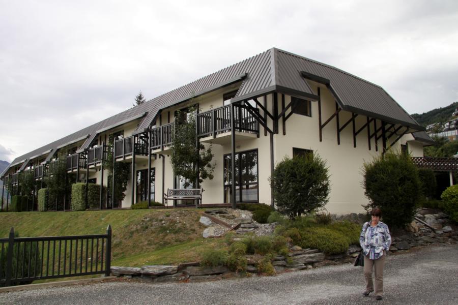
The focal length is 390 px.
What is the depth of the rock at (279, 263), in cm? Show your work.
Edges: (272, 263), (287, 263)
Physical span ~ 39.2 cm
Apparent span = 287 - 272 = 15 px
Depth = focal length * physical span / apparent span = 390 * 39.2 / 15 = 1019.2 cm
